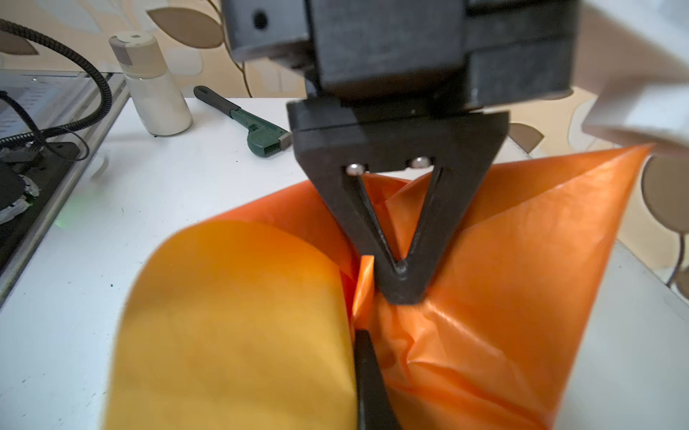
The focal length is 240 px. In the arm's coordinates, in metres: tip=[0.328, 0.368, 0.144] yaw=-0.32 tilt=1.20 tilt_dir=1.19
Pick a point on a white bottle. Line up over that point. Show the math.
White bottle: pixel (153, 89)
Going straight down, the gripper lands at: (321, 394)
Gap right in the image ≈ -0.252 m
Gap up in the image ≈ 0.304 m
Image right, in the arm's axes = (cos(yaw), sin(yaw)) = (cos(-0.32), sin(-0.32)) = (0.949, -0.315)
Image up, in the arm's axes = (-sin(yaw), cos(yaw)) = (0.315, 0.949)
Move = gap right · image right + gap up · image up = -0.252 · (0.949, -0.315) + 0.304 · (0.315, 0.949) = (-0.143, 0.368) m
Goal = tip + move = (0.328, 0.368) + (-0.143, 0.368) = (0.185, 0.736) m
Distance to move = √((-0.143)² + 0.368²) = 0.395 m
Lined up to begin with (within 0.02 m)? 0.395 ≥ 0.02, so no
